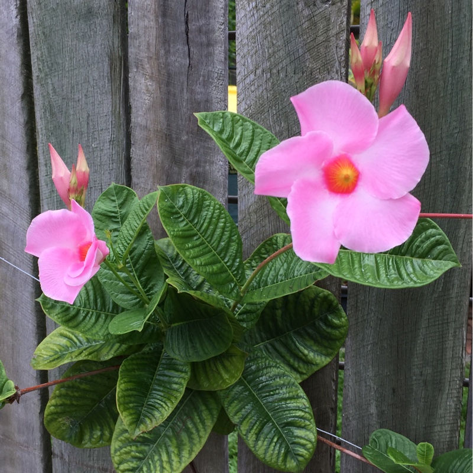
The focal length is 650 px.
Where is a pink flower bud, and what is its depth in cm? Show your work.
Pixel: (395, 68)
Edges: (380, 117), (410, 12)
Size in pixels = sqrt((410 - 380)**2 + (117 - 12)**2) = 109 px
True size ~ 5.9 cm
Depth = focal length * true size / size in pixels = 650 * 5.9 / 109 = 35.2 cm
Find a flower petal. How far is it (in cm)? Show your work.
Pixel: (394, 157)
Edges: (378, 197), (409, 113)
Size in pixels = sqrt((409 - 378)**2 + (197 - 113)**2) = 90 px
True size ~ 4.4 cm
Depth = focal length * true size / size in pixels = 650 * 4.4 / 90 = 31.8 cm
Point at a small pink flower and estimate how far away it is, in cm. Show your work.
Pixel: (345, 174)
Edges: (342, 82), (347, 247)
Size in pixels = sqrt((347 - 342)**2 + (247 - 82)**2) = 165 px
True size ~ 8.1 cm
Depth = focal length * true size / size in pixels = 650 * 8.1 / 165 = 31.9 cm
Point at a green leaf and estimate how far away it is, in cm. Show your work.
Pixel: (399, 261)
Edges: (319, 266), (453, 250)
Size in pixels = sqrt((453 - 319)**2 + (266 - 250)**2) = 135 px
True size ~ 7.9 cm
Depth = focal length * true size / size in pixels = 650 * 7.9 / 135 = 38.0 cm
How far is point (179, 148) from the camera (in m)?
0.531
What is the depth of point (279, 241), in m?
0.478
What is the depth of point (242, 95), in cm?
51.8
